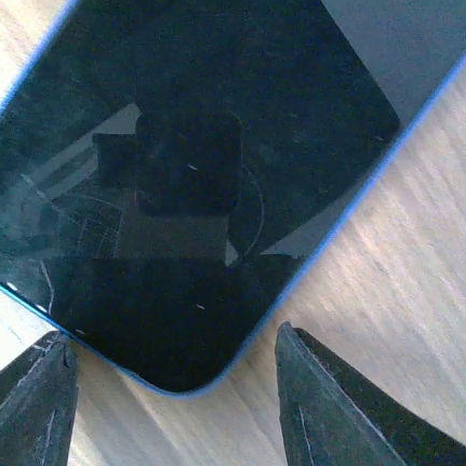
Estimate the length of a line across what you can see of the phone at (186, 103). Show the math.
Real size ≈ 7.5 cm
Edge pixels: (63, 17), (344, 213)
Apparent size = √((344 - 63)² + (213 - 17)²) = 343 px
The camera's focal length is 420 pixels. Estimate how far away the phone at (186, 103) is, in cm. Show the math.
Distance from the camera = focal length · real size / apparent size = 420 · 7.5 / 343 = 9.2 cm
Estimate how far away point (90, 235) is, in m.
0.09
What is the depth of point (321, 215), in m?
0.10
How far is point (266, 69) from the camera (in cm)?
9.1
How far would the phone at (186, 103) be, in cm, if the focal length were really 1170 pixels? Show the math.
Distance from the camera = focal length · real size / apparent size = 1170 · 7.5 / 343 = 25.6 cm
